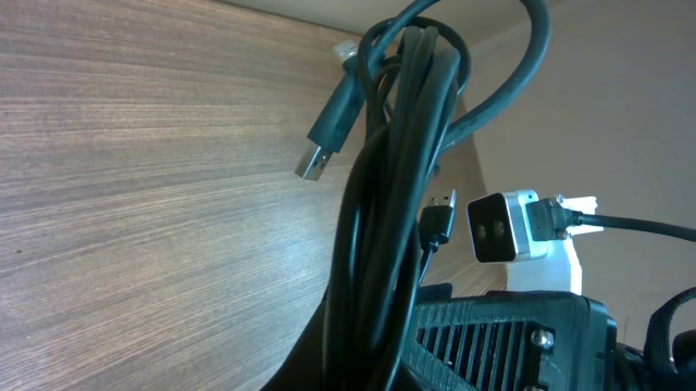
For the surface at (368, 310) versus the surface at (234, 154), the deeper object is the surface at (234, 154).
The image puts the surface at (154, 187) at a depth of 36.7 centimeters.
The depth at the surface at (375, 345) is 6.8 centimeters.
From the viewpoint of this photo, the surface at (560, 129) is 78.0 centimeters away.
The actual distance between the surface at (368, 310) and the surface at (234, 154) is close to 40.6 centimeters.
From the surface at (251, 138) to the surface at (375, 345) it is 42.6 centimeters.
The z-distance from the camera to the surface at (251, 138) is 46.0 centimeters.
